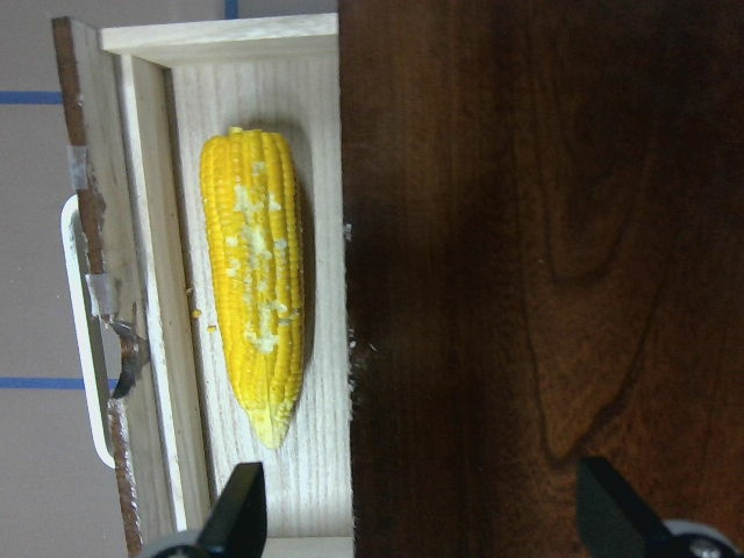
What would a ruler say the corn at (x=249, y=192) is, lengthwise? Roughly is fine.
18 cm
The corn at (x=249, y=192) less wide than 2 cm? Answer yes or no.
no
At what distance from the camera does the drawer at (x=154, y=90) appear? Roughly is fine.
30 cm
